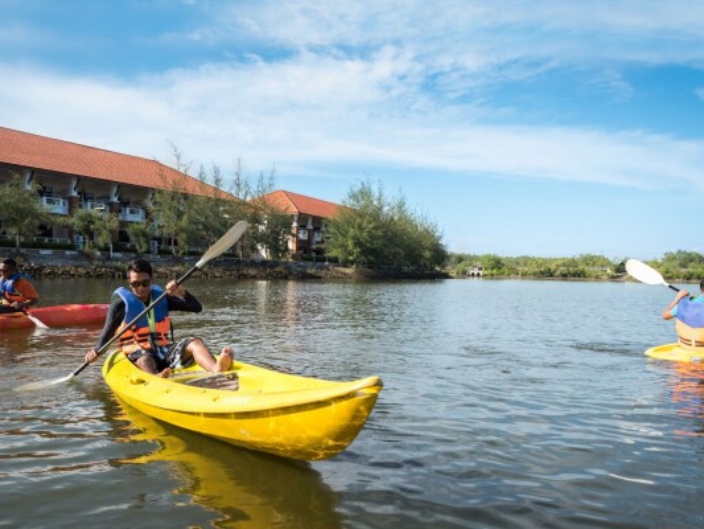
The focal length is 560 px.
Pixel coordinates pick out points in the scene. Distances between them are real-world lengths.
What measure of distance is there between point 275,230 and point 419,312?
101ft

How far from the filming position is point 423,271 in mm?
68138

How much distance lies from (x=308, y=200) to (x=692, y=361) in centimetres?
6133

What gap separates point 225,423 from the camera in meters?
4.40

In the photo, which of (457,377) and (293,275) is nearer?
(457,377)

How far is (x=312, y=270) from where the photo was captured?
50034 millimetres

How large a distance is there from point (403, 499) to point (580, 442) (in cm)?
224

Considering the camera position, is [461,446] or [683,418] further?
[683,418]

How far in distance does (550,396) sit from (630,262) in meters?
6.78

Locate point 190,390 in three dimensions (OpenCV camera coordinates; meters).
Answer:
(-1.42, 1.11, 4.92)

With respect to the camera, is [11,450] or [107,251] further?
[107,251]

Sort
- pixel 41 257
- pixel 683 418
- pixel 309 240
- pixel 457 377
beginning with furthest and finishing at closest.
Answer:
pixel 309 240 → pixel 41 257 → pixel 457 377 → pixel 683 418

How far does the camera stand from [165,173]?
1847 inches

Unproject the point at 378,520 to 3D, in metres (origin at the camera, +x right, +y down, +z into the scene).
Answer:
(0.17, 1.64, 3.60)

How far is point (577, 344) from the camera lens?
1232 centimetres

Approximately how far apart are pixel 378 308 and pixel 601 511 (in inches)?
640

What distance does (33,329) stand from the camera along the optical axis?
452 inches

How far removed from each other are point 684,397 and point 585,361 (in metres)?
2.73

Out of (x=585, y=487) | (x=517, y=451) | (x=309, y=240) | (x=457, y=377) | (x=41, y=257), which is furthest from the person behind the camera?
(x=309, y=240)

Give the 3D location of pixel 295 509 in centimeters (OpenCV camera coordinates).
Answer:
(-38, 162, 371)

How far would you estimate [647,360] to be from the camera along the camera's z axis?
10.1 meters

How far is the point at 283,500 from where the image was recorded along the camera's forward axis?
383cm

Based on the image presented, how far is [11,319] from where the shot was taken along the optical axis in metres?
11.1
